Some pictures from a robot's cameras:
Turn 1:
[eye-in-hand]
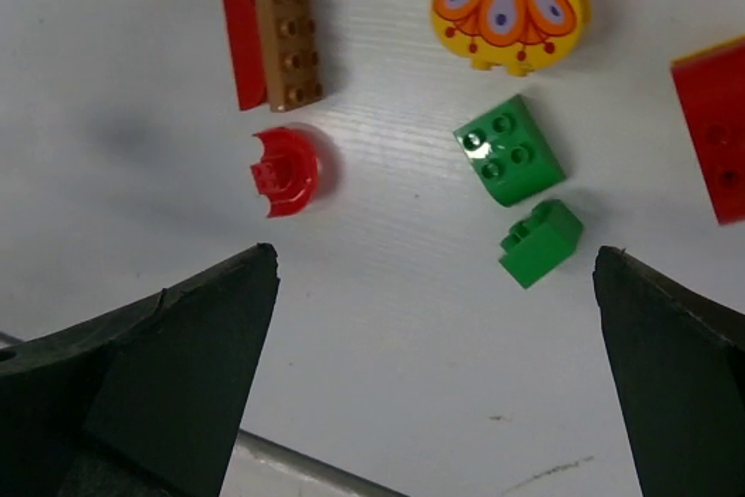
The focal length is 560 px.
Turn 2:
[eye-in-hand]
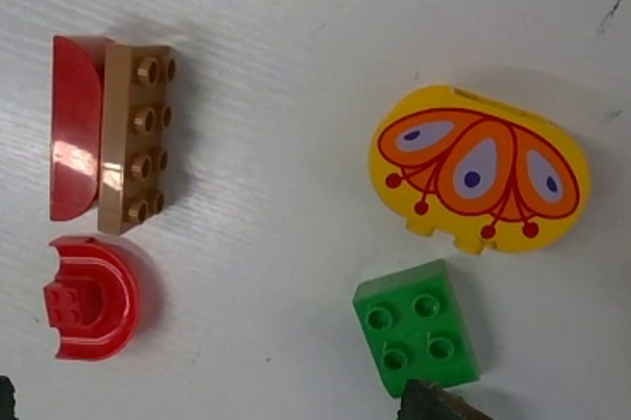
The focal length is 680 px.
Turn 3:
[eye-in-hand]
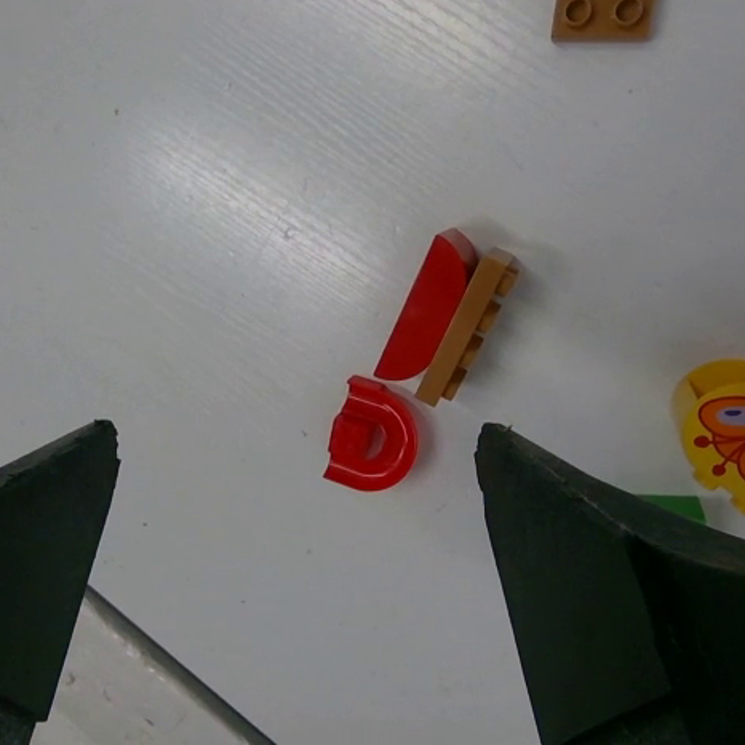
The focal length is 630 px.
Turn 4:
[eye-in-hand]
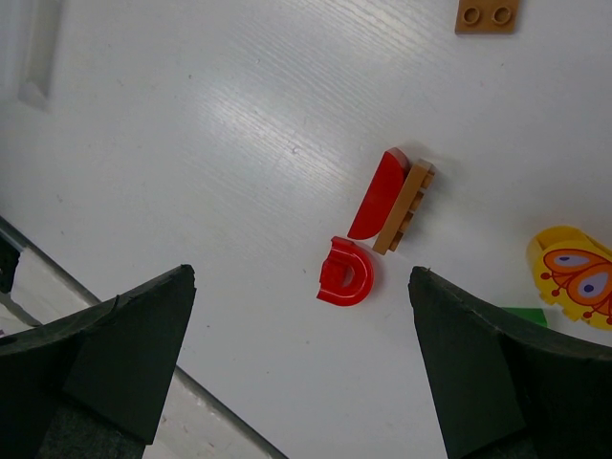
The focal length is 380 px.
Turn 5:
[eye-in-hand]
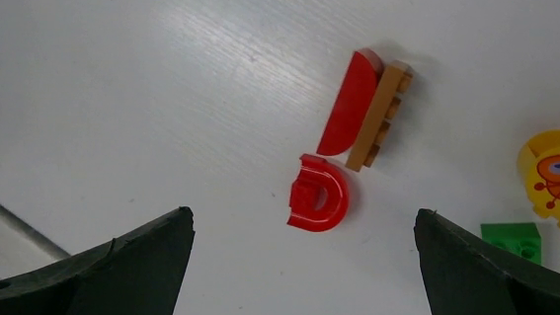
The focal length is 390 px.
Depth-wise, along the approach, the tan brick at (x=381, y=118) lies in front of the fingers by 7.6 centimeters.
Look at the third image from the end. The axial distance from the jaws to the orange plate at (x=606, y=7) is 15.0 centimeters.
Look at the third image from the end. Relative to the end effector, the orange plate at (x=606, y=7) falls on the right.
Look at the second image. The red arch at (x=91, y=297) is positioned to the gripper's left.
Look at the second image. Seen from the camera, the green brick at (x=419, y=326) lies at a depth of 23.1 centimeters.
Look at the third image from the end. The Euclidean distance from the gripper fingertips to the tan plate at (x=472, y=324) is 11.5 centimeters.
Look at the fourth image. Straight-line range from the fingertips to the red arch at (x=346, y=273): 14.5 centimeters.
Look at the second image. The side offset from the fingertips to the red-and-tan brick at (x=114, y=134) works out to 3.4 centimeters left.
